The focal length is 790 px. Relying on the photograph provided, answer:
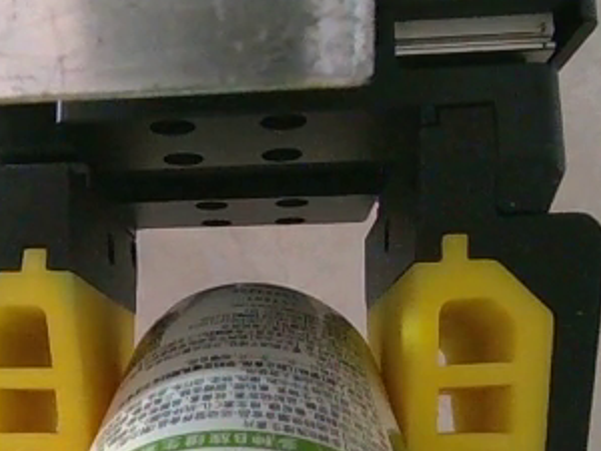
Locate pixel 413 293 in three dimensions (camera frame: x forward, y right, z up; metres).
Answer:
(0.114, 0.016, -0.010)

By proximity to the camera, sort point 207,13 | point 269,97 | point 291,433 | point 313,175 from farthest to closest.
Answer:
point 313,175
point 269,97
point 291,433
point 207,13

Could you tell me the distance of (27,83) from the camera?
55mm

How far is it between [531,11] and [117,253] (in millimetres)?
78

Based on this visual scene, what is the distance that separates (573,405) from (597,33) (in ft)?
1.255

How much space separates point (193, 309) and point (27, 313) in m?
0.027

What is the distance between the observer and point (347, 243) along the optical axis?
401 millimetres

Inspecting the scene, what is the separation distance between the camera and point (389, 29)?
11.6 cm

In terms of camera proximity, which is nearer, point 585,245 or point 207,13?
point 207,13

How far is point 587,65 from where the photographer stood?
450mm

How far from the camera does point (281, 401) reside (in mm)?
95

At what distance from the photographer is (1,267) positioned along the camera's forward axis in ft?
0.364

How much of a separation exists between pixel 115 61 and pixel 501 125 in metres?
0.071

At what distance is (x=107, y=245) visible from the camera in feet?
0.447

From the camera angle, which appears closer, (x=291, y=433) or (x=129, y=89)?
(x=129, y=89)

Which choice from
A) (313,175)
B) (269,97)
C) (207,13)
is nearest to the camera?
(207,13)

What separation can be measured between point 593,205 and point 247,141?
33.2cm

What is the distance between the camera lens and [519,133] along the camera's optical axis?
11.4 cm

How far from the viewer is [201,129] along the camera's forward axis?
11.6 centimetres

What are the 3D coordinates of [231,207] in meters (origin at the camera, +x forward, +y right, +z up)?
(0.158, -0.014, 0.004)

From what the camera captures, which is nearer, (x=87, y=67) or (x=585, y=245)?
(x=87, y=67)

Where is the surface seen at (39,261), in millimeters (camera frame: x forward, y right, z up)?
(111, -38, -5)

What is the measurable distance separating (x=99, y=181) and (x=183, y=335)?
35 mm
